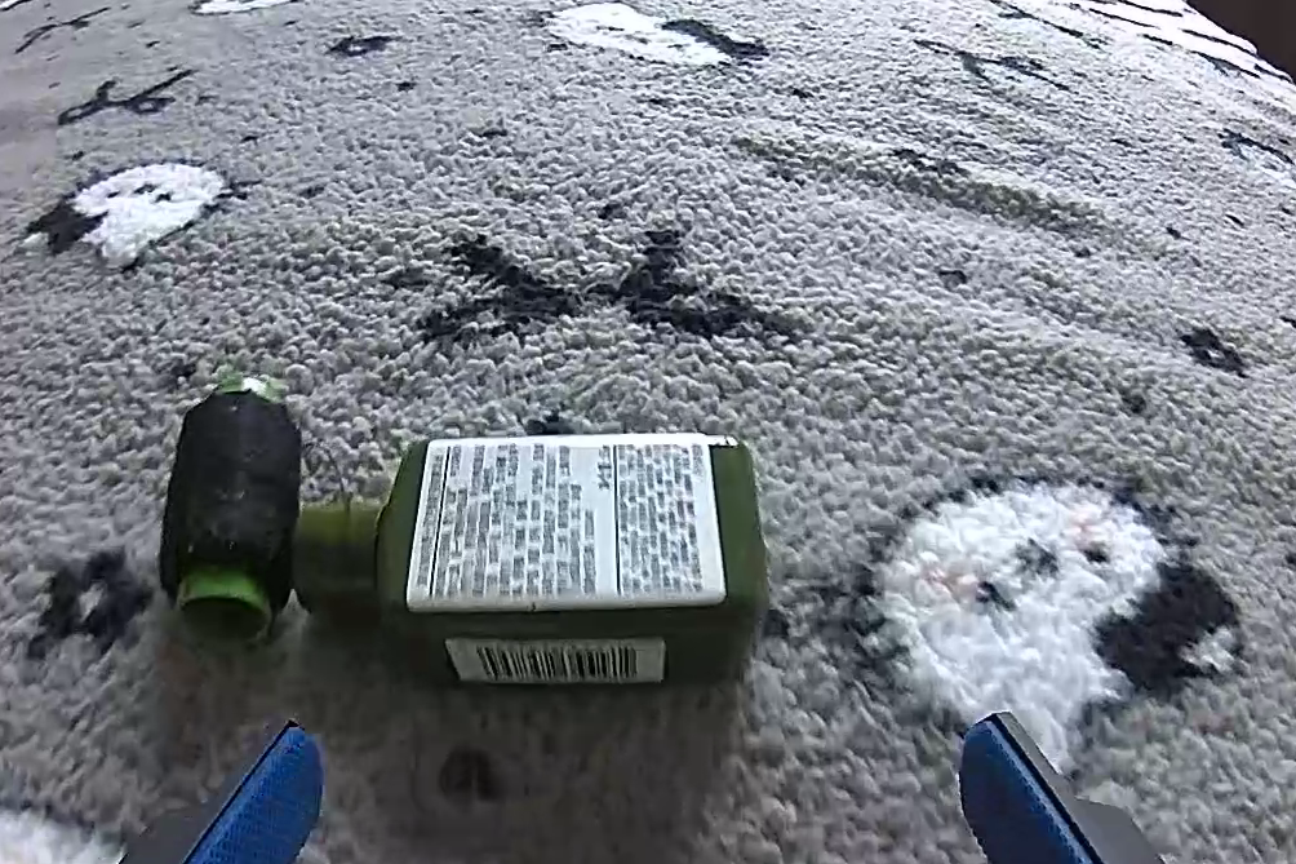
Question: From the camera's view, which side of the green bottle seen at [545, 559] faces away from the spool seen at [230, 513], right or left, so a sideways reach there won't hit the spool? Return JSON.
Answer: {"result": "right"}

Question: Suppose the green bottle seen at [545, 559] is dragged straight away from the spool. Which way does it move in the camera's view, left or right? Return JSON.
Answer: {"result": "right"}

